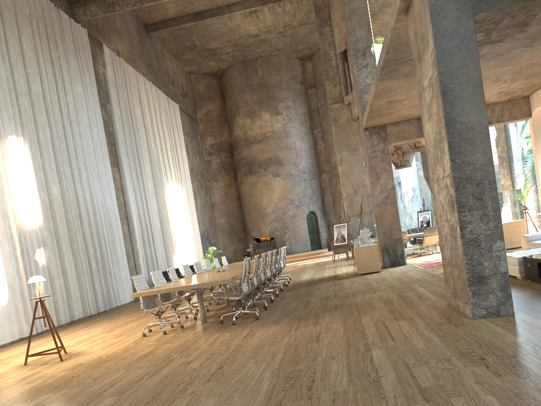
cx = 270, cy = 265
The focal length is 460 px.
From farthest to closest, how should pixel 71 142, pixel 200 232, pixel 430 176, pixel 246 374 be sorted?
1. pixel 200 232
2. pixel 71 142
3. pixel 430 176
4. pixel 246 374

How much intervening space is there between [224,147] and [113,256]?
15607 millimetres

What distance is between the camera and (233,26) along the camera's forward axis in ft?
72.0

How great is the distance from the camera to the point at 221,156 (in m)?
27.6

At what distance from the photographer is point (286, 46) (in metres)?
25.3

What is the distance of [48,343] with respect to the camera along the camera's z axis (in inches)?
346

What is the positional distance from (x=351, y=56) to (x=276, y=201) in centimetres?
1411

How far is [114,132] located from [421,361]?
14.4 meters

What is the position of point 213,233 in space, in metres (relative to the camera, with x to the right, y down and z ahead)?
(-3.26, -1.86, 26.67)

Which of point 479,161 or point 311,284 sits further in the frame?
point 311,284

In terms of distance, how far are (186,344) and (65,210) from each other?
7267 millimetres

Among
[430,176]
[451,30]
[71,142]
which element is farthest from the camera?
[71,142]

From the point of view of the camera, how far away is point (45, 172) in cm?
1126

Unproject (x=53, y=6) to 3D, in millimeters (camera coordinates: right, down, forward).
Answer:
(-5976, -7152, 12793)

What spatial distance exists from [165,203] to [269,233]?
889 cm

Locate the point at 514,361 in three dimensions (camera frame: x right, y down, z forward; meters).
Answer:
(1.88, 0.74, 3.58)

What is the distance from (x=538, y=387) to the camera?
3013 millimetres

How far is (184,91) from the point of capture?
2510 centimetres

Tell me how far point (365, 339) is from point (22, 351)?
6.42 metres

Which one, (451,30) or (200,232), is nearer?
(451,30)

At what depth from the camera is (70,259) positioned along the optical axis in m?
11.7

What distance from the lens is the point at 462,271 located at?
17.4 feet
